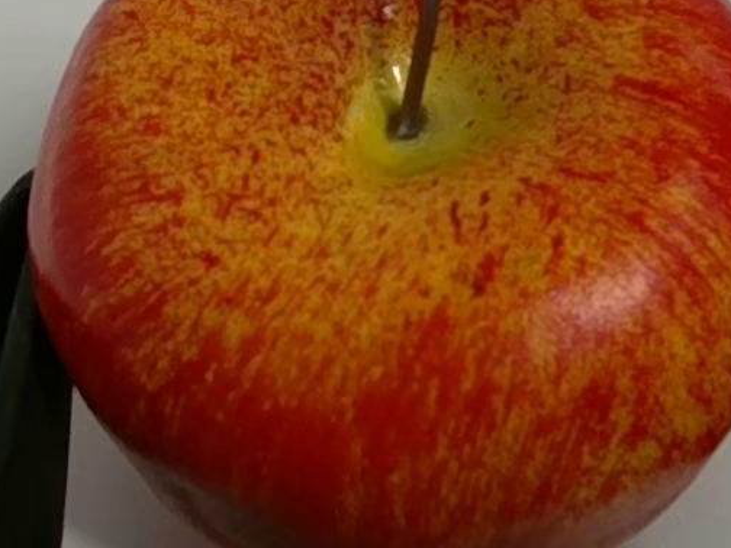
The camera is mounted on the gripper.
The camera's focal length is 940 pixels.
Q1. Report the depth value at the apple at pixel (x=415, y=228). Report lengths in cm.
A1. about 7.4 centimeters

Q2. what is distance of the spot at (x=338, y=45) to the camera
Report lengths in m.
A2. about 0.083 meters

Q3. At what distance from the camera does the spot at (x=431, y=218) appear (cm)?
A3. about 7.4 centimeters

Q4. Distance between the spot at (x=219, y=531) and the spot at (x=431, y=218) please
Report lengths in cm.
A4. about 3.4 centimeters

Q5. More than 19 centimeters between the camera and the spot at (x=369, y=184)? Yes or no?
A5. no

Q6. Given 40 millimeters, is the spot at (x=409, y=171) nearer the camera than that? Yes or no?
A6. no

